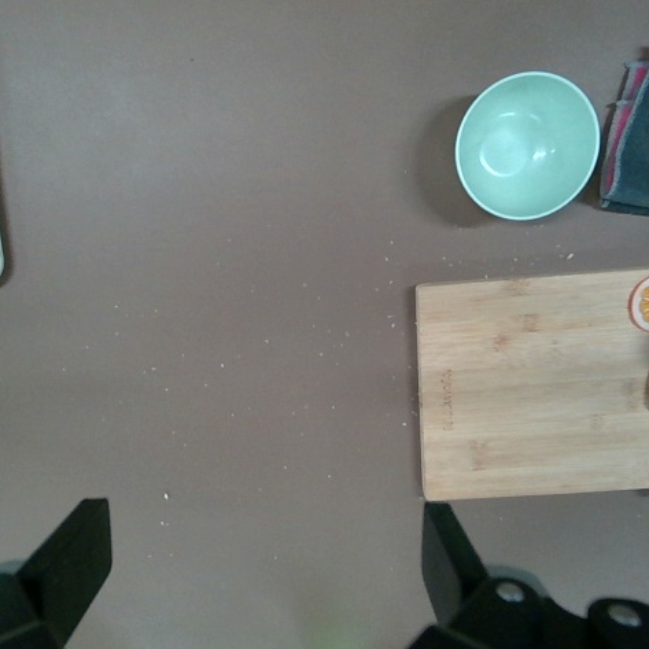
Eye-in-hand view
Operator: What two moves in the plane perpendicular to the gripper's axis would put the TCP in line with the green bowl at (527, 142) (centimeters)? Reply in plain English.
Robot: To center the green bowl at (527, 142) on the tool axis, the gripper moves 21.4 cm right and 18.5 cm up.
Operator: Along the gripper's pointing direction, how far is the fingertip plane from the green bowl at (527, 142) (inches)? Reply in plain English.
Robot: The forward offset of the green bowl at (527, 142) from the gripper's fingertips along the tool axis is 13.2 in.
